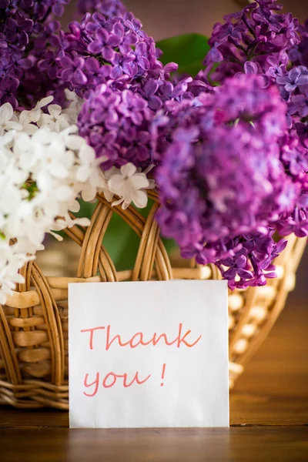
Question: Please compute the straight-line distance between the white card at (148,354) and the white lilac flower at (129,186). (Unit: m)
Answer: About 0.104 meters.

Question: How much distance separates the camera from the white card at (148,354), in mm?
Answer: About 446 millimeters.

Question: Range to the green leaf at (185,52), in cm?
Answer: About 53.9 centimeters.

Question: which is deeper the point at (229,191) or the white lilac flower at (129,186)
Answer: The white lilac flower at (129,186).

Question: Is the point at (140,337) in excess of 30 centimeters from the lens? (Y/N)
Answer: Y.

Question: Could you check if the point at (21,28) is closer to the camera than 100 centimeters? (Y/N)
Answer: Y.

